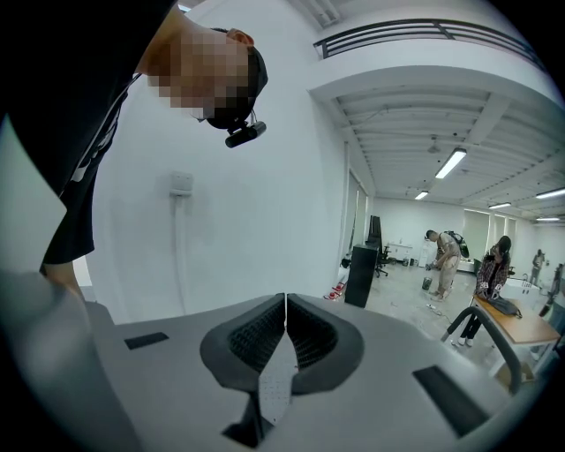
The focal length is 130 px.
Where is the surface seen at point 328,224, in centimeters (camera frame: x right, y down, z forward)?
(49.1, -5.3, 150.3)

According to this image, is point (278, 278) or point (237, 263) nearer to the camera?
point (237, 263)

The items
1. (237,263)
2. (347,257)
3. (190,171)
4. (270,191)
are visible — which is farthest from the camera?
(347,257)

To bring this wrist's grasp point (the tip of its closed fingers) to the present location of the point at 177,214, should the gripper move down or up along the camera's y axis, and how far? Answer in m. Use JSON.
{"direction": "up", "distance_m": 0.108}

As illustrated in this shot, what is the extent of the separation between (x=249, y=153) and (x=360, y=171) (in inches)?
120.37

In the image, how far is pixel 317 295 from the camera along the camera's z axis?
1.531m

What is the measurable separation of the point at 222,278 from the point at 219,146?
61.8 centimetres

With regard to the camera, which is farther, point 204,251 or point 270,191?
point 270,191

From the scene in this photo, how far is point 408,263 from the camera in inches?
155.16

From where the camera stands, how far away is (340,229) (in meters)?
1.869

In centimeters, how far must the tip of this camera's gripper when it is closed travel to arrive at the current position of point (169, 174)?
56.8

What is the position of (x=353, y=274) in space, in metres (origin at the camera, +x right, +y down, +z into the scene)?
(1.125, 0.768, 2.040)

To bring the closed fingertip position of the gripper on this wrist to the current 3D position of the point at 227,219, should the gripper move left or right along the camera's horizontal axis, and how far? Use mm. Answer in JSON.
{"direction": "left", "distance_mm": 269}

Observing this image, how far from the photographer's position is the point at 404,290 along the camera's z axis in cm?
235.0

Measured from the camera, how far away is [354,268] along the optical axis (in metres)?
2.037

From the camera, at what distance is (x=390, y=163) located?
238.1 cm

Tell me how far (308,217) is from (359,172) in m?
2.574

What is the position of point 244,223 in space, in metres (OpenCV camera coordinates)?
(-0.217, -0.028, 0.665)

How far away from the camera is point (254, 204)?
2.292 ft

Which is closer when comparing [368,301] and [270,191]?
[270,191]

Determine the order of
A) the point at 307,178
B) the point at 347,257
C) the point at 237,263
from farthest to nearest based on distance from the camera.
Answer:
the point at 347,257 > the point at 307,178 > the point at 237,263

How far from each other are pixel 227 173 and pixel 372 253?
216.2 cm

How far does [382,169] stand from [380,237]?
2.548 metres

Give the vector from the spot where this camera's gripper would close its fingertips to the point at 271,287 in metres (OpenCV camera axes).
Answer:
(-0.097, 0.351, 0.775)

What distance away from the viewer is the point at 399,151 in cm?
184.1

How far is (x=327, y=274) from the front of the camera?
168.3 cm

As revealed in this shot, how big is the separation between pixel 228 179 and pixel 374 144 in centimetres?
261.0
